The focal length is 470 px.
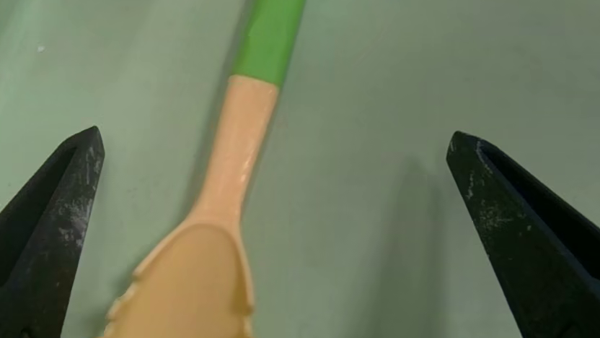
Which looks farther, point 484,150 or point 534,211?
point 484,150

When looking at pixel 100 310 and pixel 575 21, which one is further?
pixel 575 21

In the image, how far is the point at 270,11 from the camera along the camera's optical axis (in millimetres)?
132

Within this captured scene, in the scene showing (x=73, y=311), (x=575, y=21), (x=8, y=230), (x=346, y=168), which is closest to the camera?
(x=8, y=230)

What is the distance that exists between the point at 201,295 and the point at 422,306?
0.198ft

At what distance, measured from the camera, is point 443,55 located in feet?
0.501

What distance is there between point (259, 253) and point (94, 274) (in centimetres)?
4.4

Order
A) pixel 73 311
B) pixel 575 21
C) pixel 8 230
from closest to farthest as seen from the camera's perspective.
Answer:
pixel 8 230
pixel 73 311
pixel 575 21

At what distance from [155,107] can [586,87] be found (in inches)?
5.34

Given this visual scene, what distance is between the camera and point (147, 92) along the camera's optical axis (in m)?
0.132

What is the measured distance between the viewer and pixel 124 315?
0.106m

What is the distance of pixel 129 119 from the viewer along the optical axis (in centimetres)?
12.9

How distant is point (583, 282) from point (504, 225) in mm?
24

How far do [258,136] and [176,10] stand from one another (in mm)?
52

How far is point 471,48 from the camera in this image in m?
0.155

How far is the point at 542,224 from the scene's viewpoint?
93 millimetres

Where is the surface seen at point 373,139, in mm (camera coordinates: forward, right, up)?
(141, 21, 9)

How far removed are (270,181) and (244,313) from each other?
3.7cm

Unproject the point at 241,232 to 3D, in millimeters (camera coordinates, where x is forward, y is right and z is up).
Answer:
(117, -15, -16)

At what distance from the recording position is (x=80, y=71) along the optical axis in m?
0.129

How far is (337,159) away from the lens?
13.7cm

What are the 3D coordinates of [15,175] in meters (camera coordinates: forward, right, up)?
(0.119, -0.078, -0.002)

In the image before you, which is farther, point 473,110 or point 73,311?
point 473,110
